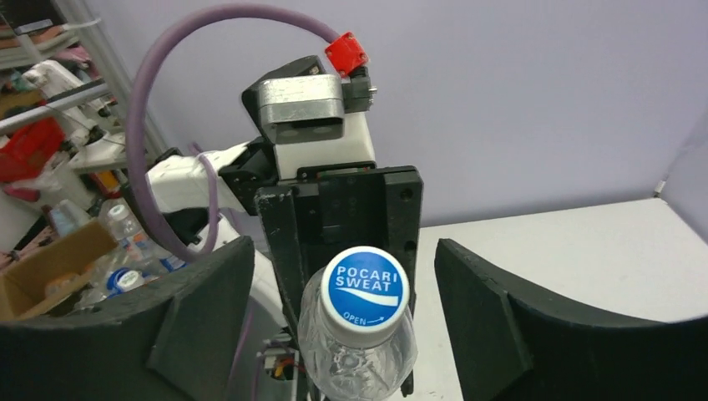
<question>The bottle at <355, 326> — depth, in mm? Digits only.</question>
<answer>110</answer>
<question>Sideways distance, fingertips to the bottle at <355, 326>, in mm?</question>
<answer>4 to the right</answer>
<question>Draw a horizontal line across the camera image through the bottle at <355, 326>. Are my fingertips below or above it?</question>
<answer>above</answer>
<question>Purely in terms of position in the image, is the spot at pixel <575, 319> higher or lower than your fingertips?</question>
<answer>lower</answer>
